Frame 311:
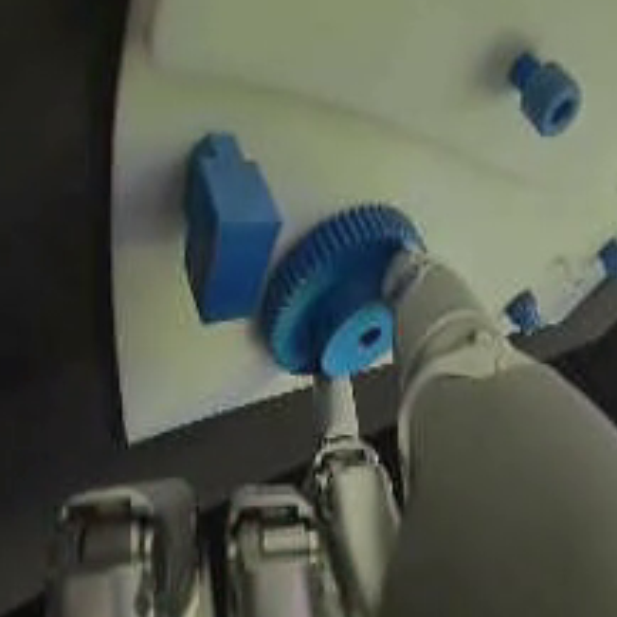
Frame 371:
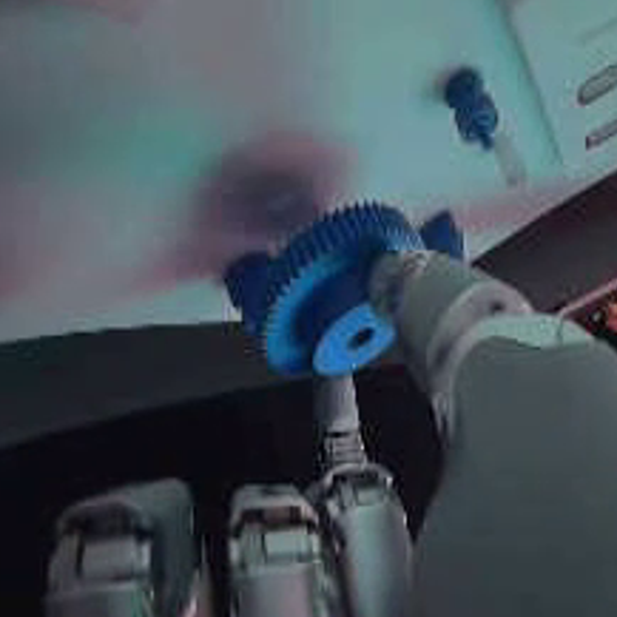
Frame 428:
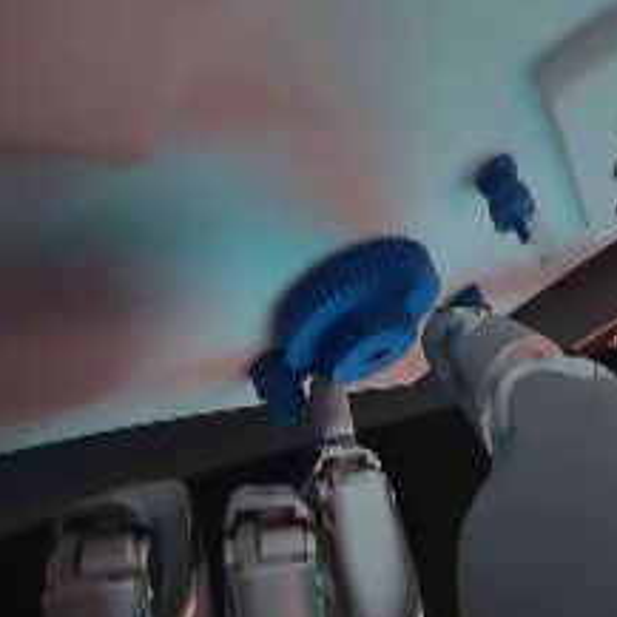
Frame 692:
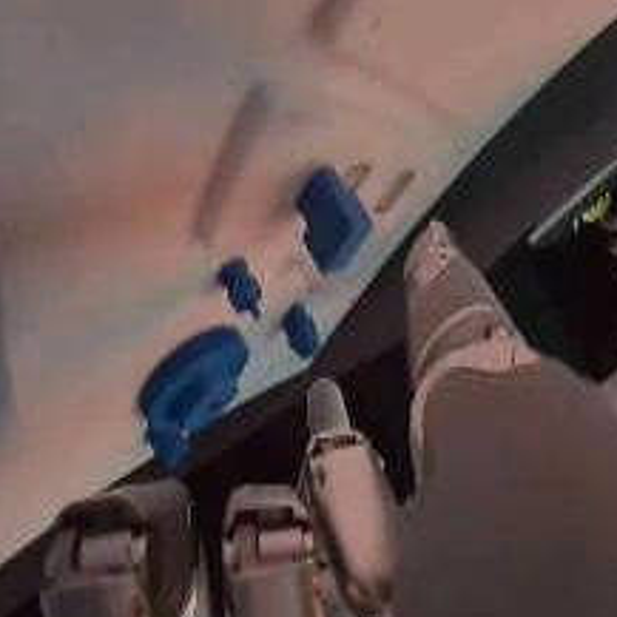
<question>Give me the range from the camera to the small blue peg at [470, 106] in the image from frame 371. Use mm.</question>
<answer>~117 mm</answer>
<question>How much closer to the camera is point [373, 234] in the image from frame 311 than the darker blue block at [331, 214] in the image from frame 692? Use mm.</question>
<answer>20 mm</answer>
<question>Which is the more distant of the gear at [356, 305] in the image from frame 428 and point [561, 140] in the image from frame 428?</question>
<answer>The gear at [356, 305] in the image from frame 428</answer>
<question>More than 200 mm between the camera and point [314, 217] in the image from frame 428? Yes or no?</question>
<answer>No</answer>
